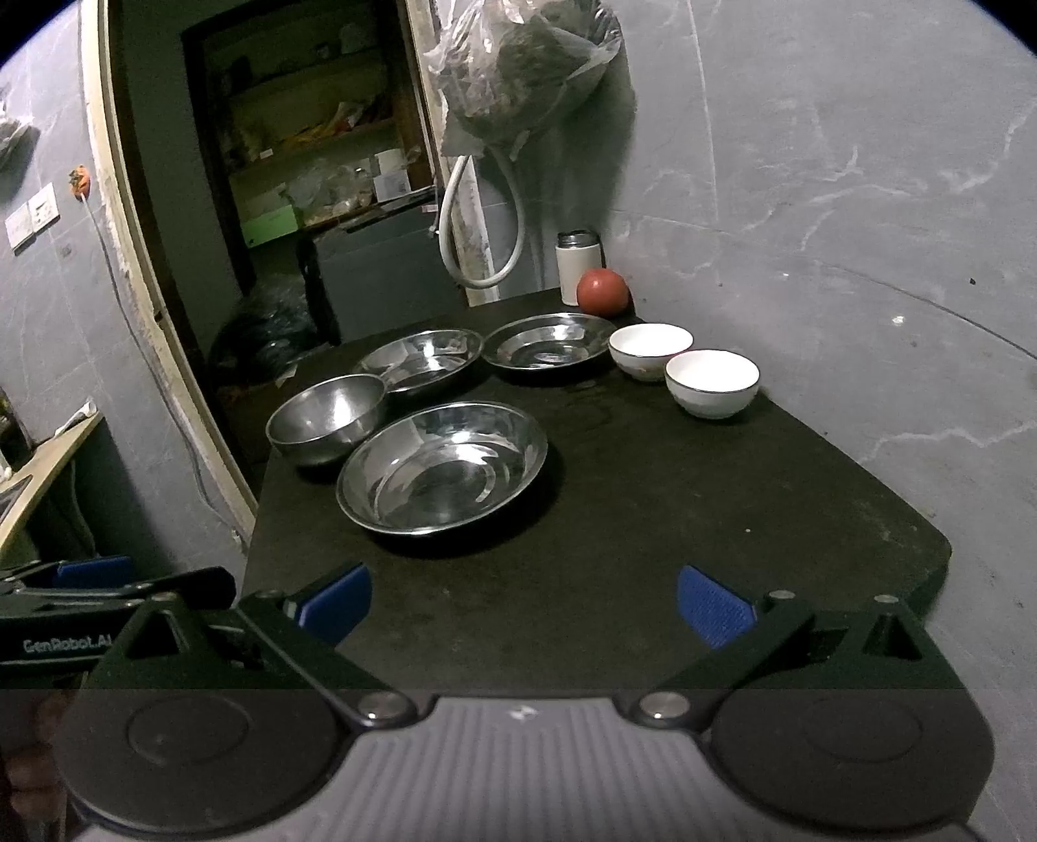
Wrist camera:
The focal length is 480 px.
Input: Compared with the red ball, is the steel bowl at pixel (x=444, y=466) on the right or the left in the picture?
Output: left
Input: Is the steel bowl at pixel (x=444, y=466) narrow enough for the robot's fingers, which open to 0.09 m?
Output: no
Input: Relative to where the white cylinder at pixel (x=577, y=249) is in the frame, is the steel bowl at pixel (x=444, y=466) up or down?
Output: down
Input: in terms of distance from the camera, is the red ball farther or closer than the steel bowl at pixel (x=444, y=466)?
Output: farther
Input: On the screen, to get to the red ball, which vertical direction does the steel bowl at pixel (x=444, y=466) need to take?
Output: up
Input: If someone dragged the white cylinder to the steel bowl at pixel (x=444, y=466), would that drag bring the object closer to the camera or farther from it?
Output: closer
